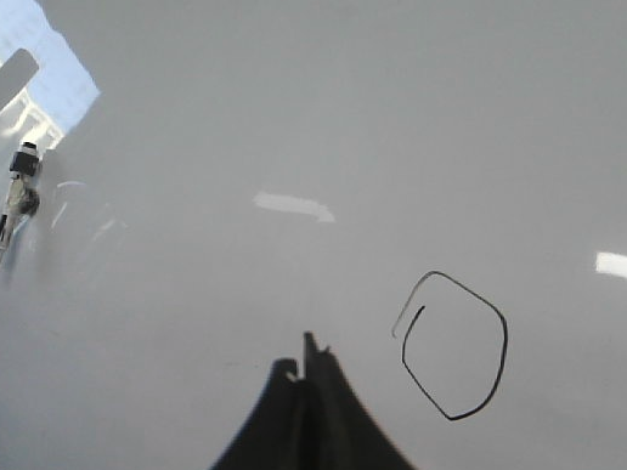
The spot at pixel <47, 119> vs the spot at pixel <570, 74>: how much deeper into the scene is the first? Measure in inches.
Answer: 9.0 in
Does the camera see the spot at pixel <450, 202> at a greater distance than the spot at pixel <5, 43>? True or false?
Answer: false
Give the depth of the spot at pixel <593, 6> relative to the camera. Measure in inches.
Answer: 16.0 in
I need the actual distance from the spot at pixel <5, 43> to the spot at pixel <413, 142>, not the on-screen one. Measure in inches.
Answer: 20.0 in
Find the distance between the spot at pixel <413, 142> and the camera. Measure in inches.
Answer: 17.8 in
How far back from the lens is the spot at pixel <141, 141>? Measure in inches.
Answer: 22.6 in
